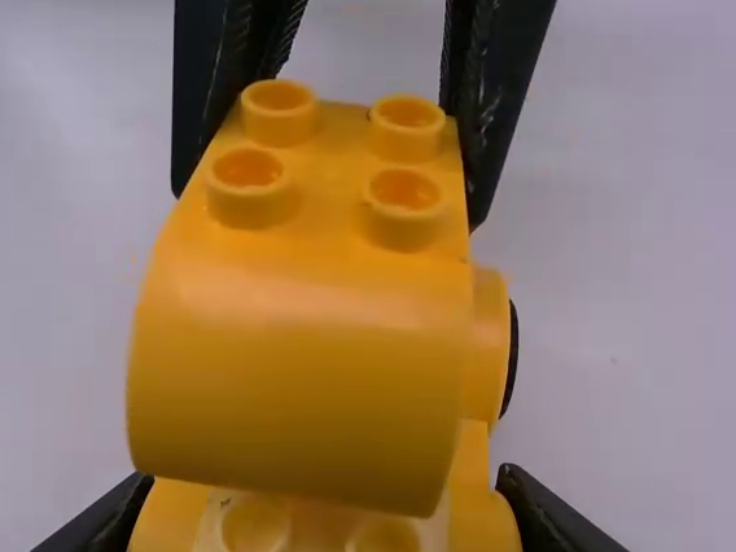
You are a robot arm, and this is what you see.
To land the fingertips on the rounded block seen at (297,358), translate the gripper 0.1 inches left, 1.8 inches up and 1.1 inches back.
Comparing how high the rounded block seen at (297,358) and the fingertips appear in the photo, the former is higher.
